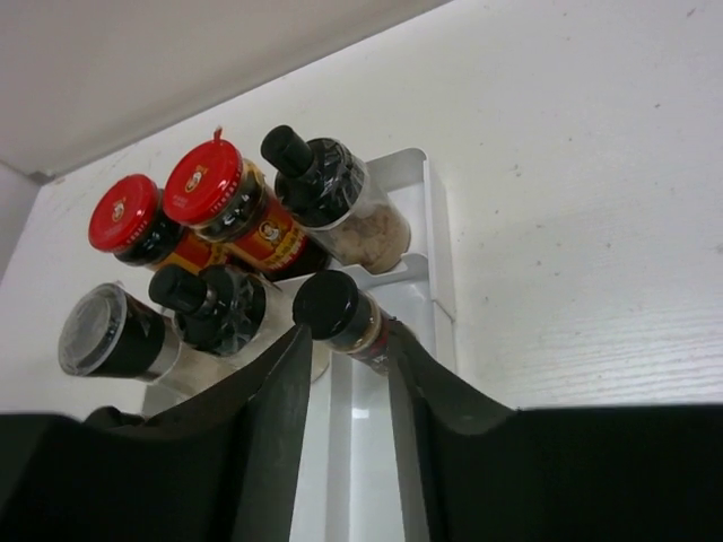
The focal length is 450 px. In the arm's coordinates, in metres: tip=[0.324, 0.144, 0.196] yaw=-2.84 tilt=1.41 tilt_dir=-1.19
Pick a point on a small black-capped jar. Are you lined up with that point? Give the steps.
Small black-capped jar: at (345, 318)
Going straight down, the gripper lands at: (480, 425)
Gap right in the image ≈ -0.039 m
Gap up in the image ≈ 0.040 m
Image right, in the arm's axes = (cos(yaw), sin(yaw)) = (cos(-2.84), sin(-2.84)) = (-0.955, -0.297)
Image up, in the arm's axes = (-sin(yaw), cos(yaw)) = (0.297, -0.955)
Move = gap right · image right + gap up · image up = -0.039 · (-0.955, -0.297) + 0.040 · (0.297, -0.955) = (0.049, -0.027) m
Goal = tip + move = (0.324, 0.144) + (0.049, -0.027) = (0.373, 0.117) m
Length of the move = √(0.049² + (-0.027)²) = 0.056 m
Lined up (within 0.02 m)? 0.056 ≥ 0.02, so no
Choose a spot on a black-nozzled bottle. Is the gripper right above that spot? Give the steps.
Black-nozzled bottle: at (232, 313)
Going straight down, the gripper lands at: (480, 425)
Gap right in the image ≈ -0.112 m
Gap up in the image ≈ 0.057 m
Image right, in the arm's axes = (cos(yaw), sin(yaw)) = (cos(-2.84), sin(-2.84)) = (-0.955, -0.297)
Image up, in the arm's axes = (-sin(yaw), cos(yaw)) = (0.297, -0.955)
Move = gap right · image right + gap up · image up = -0.112 · (-0.955, -0.297) + 0.057 · (0.297, -0.955) = (0.124, -0.021) m
Goal = tip + move = (0.324, 0.144) + (0.124, -0.021) = (0.448, 0.123) m
Length of the move = √(0.124² + (-0.021)²) = 0.126 m
Lined up (within 0.02 m)? 0.126 ≥ 0.02, so no
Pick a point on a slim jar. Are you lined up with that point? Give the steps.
Slim jar: at (324, 185)
Going straight down, the gripper lands at: (480, 425)
Gap right in the image ≈ -0.050 m
Gap up in the image ≈ 0.132 m
Image right, in the arm's axes = (cos(yaw), sin(yaw)) = (cos(-2.84), sin(-2.84)) = (-0.955, -0.297)
Image up, in the arm's axes = (-sin(yaw), cos(yaw)) = (0.297, -0.955)
Move = gap right · image right + gap up · image up = -0.050 · (-0.955, -0.297) + 0.132 · (0.297, -0.955) = (0.087, -0.111) m
Goal = tip + move = (0.324, 0.144) + (0.087, -0.111) = (0.411, 0.033) m
Length of the move = √(0.087² + (-0.111)²) = 0.141 m
Lined up (within 0.02 m)? 0.141 ≥ 0.02, so no
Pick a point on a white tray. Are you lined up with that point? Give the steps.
White tray: at (347, 494)
Going straight down, the gripper lands at: (480, 425)
Gap right in the image ≈ -0.096 m
Gap up in the image ≈ -0.035 m
Image right, in the arm's axes = (cos(yaw), sin(yaw)) = (cos(-2.84), sin(-2.84)) = (-0.955, -0.297)
Image up, in the arm's axes = (-sin(yaw), cos(yaw)) = (0.297, -0.955)
Move = gap right · image right + gap up · image up = -0.096 · (-0.955, -0.297) + (-0.035) · (0.297, -0.955) = (0.081, 0.062) m
Goal = tip + move = (0.324, 0.144) + (0.081, 0.062) = (0.405, 0.206) m
Length of the move = √(0.081² + 0.062²) = 0.102 m
Lined up (within 0.02 m)? 0.102 ≥ 0.02, so no
